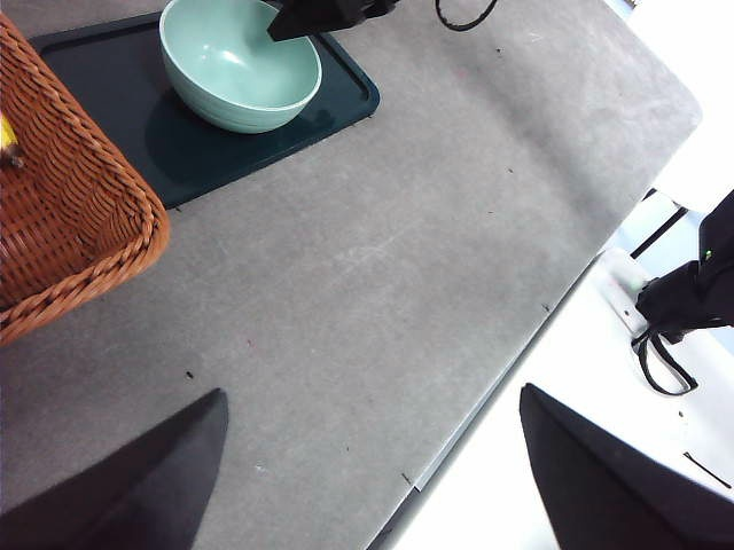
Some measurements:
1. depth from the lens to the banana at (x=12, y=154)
29.9 cm
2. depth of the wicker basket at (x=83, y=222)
32.1 cm
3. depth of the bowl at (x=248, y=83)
45.3 cm
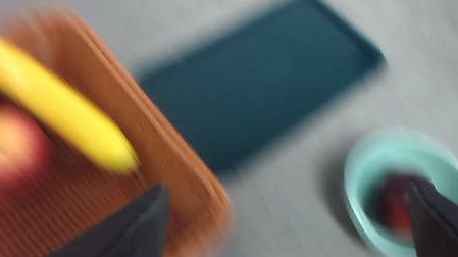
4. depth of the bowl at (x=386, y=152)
47.3 cm
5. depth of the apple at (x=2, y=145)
36.0 cm
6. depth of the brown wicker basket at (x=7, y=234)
38.5 cm
